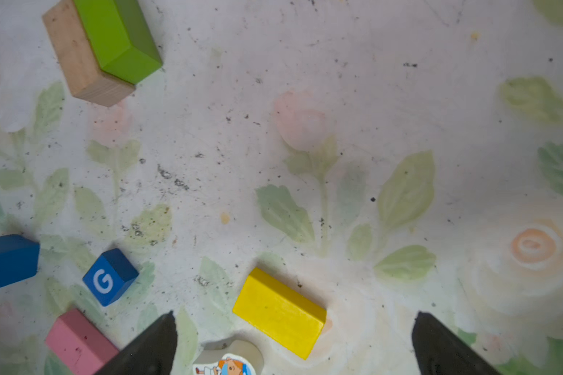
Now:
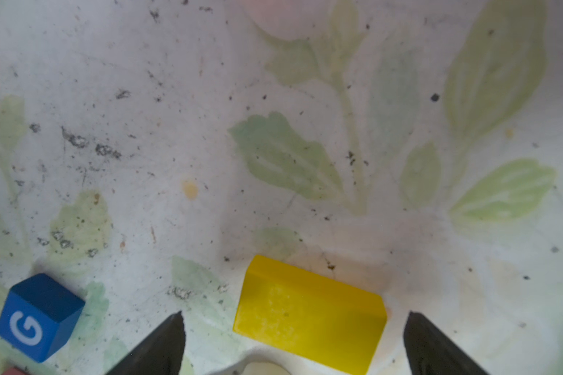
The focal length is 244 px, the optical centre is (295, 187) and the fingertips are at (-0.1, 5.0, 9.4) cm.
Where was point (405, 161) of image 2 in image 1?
[352, 231]
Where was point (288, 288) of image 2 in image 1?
[271, 292]
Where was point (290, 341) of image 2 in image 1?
[265, 325]
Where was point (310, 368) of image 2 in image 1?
[274, 351]
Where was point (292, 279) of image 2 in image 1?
[273, 286]
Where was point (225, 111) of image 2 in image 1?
[255, 178]
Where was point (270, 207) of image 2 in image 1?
[270, 239]
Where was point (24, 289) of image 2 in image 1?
[108, 255]
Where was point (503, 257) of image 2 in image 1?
[403, 302]
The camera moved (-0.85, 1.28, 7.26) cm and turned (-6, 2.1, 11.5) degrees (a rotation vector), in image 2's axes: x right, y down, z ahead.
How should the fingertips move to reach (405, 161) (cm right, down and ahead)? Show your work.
Match in image 1: (352, 231)
Lens distortion: small
With the camera's turn undone = (352, 231) rotated by (6, -2.1, -11.5) degrees = (347, 194)
Parallax in x = 347 − 405 = -58 px
Pixels from centre = 347 − 295 = 52 px
Depth = (focal length × move right − pixels from centre × move ahead) ÷ parallax = (244 × (-0.85) − 52 × 7.26) ÷ (-58) = (-207.4 − 377.52) ÷ (-58) = -584.92 ÷ (-58) = 10.1 cm
Right of the camera = (x − centre x) × depth ÷ focal length = (405 − 295) × 10.1 ÷ 244 = 4.6 cm
Down from the camera = (y − centre y) × depth ÷ focal length = (161 − 187) × 10.1 ÷ 244 = -1.1 cm
From the fingertips = (right, down, depth) − fingertips = (4.6, -1.1, 10.1) − (-0.1, 5.0, 9.4) = (4.7, -6.1, 0.7) cm
Between the fingers? no
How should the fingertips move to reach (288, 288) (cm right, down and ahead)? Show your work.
Match in image 1: (271, 292)
Lens distortion: small, but non-square pixels can throw off triangulation
Estimated depth ≈ 10.1 cm
Right of the camera ≈ -0.3 cm
Down from the camera ≈ 3.9 cm
From the fingertips = (right, down, depth) − fingertips = (-0.3, 3.9, 10.1) − (-0.1, 5.0, 9.4) = (-0.2, -1.1, 0.7) cm
Between the fingers? maybe
